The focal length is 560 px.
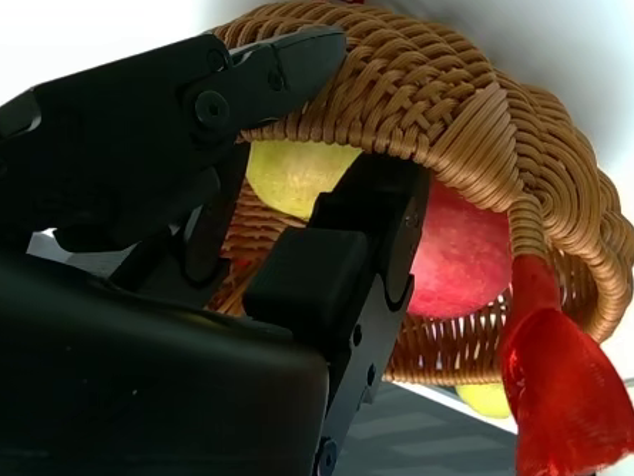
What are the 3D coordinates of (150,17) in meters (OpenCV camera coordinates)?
(-0.073, -0.097, 0.243)

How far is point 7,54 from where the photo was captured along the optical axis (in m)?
0.279

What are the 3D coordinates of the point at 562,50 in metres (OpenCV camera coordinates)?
(0.097, -0.074, 0.215)

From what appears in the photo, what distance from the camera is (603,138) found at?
0.826ft

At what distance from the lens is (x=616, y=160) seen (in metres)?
0.262

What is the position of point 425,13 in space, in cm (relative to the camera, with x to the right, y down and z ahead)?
(4.2, -8.7, 21.2)

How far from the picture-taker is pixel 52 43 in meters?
0.268

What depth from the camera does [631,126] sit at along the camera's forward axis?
24.2 centimetres

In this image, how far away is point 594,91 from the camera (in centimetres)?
22.9

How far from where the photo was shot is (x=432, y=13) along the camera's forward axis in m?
0.211

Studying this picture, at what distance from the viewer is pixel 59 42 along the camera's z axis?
0.873 ft

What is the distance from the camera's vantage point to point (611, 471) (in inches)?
15.91
